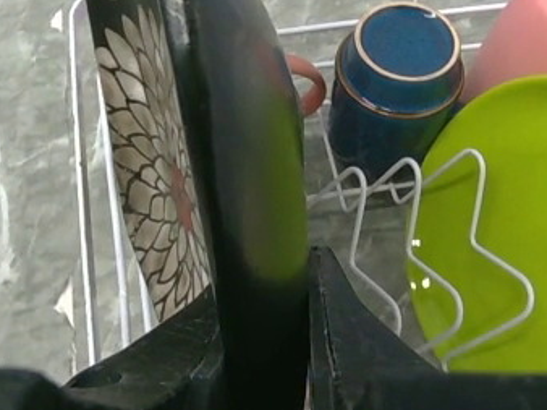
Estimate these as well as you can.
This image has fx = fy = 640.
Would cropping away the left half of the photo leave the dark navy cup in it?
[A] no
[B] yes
[B] yes
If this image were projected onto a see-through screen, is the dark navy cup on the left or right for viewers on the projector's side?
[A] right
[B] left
[A] right
